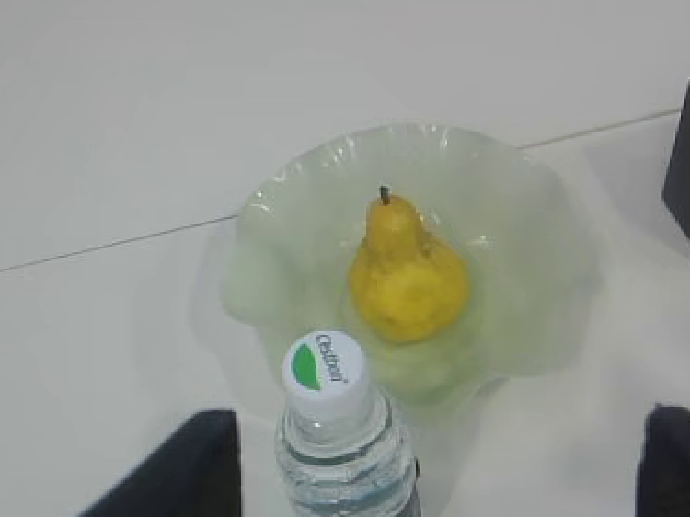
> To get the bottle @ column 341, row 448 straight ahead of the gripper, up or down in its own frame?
down
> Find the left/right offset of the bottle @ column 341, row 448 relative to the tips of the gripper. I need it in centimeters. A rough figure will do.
4 centimeters to the left
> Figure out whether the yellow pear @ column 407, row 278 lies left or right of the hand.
left
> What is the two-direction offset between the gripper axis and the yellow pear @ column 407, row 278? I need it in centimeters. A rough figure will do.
1 centimeter to the left and 13 centimeters down
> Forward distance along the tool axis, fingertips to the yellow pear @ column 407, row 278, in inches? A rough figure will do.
14 inches
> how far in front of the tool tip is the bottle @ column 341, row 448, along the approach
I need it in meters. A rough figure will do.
0.20 meters
